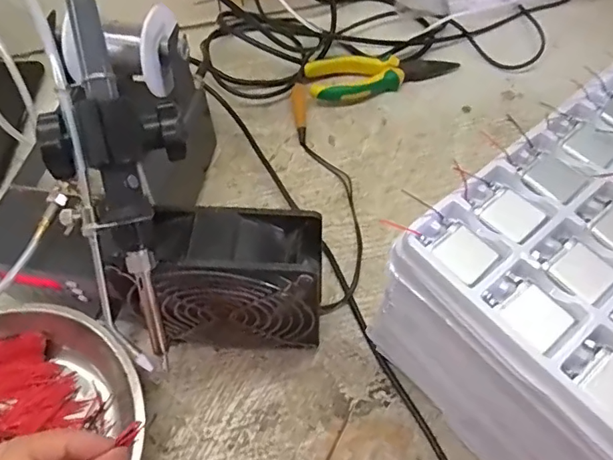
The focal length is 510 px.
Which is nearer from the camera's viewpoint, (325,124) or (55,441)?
(55,441)

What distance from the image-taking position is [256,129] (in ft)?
1.574

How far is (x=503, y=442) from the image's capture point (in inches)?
11.28

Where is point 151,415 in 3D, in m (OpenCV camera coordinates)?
(-0.107, 0.128, 0.348)

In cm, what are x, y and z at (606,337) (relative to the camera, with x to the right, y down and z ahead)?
(14.2, 5.1, 24.0)

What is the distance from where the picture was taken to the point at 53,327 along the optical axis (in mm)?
364

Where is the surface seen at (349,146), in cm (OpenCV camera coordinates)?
(4.0, -7.8, 47.1)

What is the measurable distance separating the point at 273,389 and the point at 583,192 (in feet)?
0.766

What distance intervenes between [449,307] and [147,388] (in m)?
0.221

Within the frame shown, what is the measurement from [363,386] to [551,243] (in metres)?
0.162

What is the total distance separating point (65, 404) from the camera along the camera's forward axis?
0.350 metres

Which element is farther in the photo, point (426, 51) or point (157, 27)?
point (426, 51)

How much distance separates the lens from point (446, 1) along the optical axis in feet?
1.859

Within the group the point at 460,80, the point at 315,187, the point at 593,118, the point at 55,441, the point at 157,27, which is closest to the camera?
the point at 55,441

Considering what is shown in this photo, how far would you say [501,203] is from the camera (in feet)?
0.920

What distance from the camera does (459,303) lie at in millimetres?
254

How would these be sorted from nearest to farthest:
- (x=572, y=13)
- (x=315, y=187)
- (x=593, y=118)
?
(x=593, y=118) → (x=315, y=187) → (x=572, y=13)

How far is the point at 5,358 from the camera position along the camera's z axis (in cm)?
36.0

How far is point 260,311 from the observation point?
1.058ft

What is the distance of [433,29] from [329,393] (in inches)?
15.46

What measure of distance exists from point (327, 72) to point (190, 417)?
0.339m

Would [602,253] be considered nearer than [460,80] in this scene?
Yes

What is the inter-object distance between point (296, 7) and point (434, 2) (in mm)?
154
